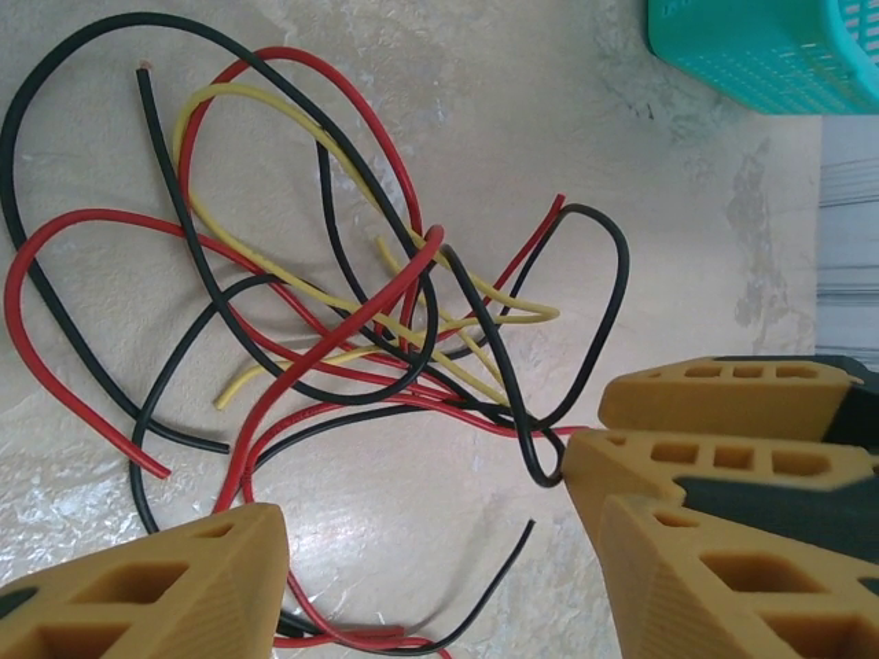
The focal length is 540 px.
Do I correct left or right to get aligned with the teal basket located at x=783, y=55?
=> Right.
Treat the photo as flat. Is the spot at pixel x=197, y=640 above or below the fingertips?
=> Below.
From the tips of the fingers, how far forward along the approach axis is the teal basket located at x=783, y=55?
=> Around 10.2 in.
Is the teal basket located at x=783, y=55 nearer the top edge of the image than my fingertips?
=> Yes.
